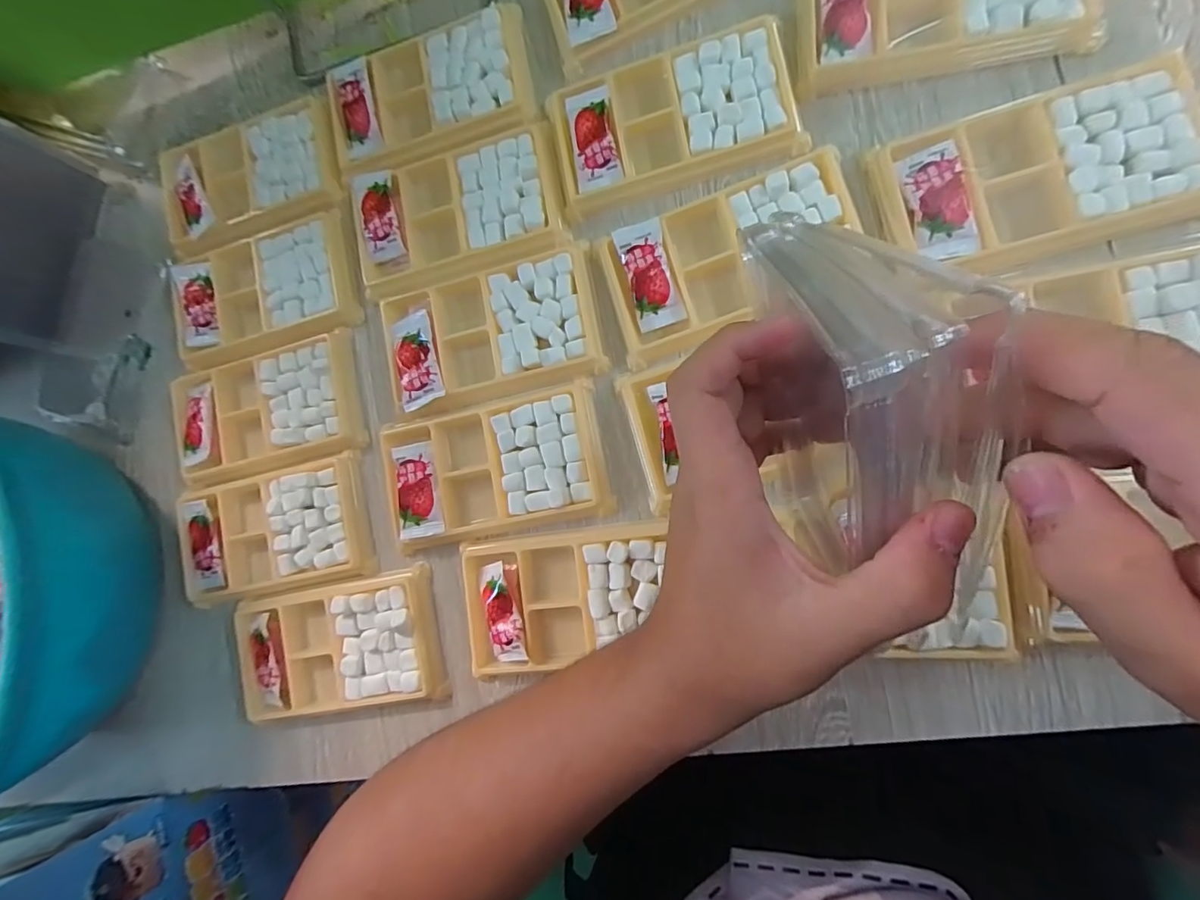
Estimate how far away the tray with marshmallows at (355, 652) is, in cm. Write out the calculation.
Edge pixels: (239, 666), (439, 633)
Real size ≈ 12.3 cm
Size in the image = √((439 − 239)² + (666 − 633)²) = 203 px
Focal length ≈ 520 px
Depth = focal length × real size ÷ size in the image = 520 × 12.3 ÷ 203 = 31.5 cm
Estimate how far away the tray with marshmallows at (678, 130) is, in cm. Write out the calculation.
Edge pixels: (557, 154), (791, 81)
Real size ≈ 13.7 cm
Size in the image = √((791 − 557)² + (154 − 81)²) = 245 px
Depth = focal length × real size ÷ size in the image = 520 × 13.7 ÷ 245 = 29.1 cm
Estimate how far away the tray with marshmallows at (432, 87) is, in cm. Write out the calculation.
Edge pixels: (332, 126), (528, 59)
Real size ≈ 13.1 cm
Size in the image = √((528 − 332)² + (126 − 59)²) = 207 px
Depth = focal length × real size ÷ size in the image = 520 × 13.1 ÷ 207 = 32.9 cm
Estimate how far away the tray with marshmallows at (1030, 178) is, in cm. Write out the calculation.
Edge pixels: (881, 228), (1199, 128)
Real size ≈ 15.9 cm
Size in the image = √((1199 − 881)² + (228 − 128)²) = 333 px
Depth = focal length × real size ÷ size in the image = 520 × 15.9 ÷ 333 = 24.8 cm
